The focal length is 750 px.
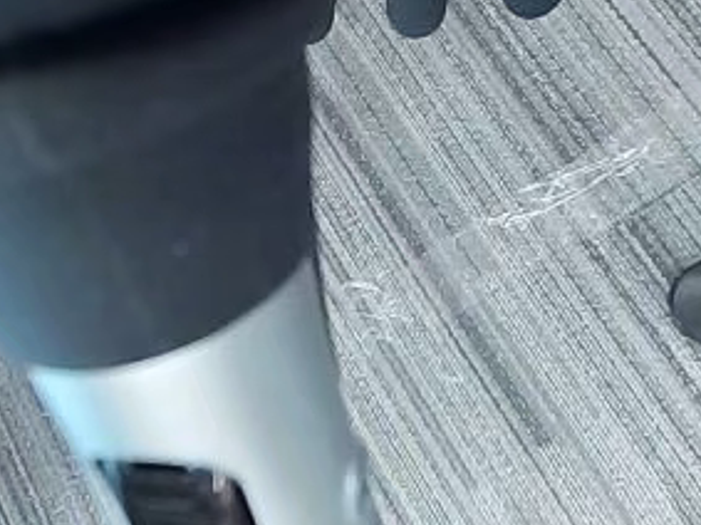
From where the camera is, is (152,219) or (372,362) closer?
(152,219)

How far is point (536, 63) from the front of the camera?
59.6 centimetres

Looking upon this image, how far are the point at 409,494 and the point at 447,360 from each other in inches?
4.49

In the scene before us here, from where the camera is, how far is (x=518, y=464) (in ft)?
2.001

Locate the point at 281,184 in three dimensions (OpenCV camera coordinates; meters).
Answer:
(-0.006, -0.006, 0.059)

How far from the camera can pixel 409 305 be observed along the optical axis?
635mm

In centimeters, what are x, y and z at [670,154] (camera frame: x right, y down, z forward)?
(23.9, -8.2, 56.8)

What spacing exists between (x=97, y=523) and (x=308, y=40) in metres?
0.759

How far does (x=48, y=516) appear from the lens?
2.456ft

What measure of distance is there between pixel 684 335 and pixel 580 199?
0.402 ft

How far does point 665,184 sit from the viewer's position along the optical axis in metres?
0.570

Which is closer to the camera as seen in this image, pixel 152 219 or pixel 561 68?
pixel 152 219

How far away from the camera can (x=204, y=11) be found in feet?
0.157

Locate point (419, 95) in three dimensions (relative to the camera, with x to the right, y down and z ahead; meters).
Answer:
(0.058, -0.142, 0.627)

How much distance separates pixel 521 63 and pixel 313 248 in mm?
575

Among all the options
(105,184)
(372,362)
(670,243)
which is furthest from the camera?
(372,362)

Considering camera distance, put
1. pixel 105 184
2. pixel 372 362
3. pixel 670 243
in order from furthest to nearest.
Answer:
pixel 372 362 → pixel 670 243 → pixel 105 184

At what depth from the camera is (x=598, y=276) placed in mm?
586

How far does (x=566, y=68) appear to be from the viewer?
1.935ft

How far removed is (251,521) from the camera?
0.208 ft

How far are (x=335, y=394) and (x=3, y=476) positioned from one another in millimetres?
807

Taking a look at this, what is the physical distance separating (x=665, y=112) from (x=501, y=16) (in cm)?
14.9
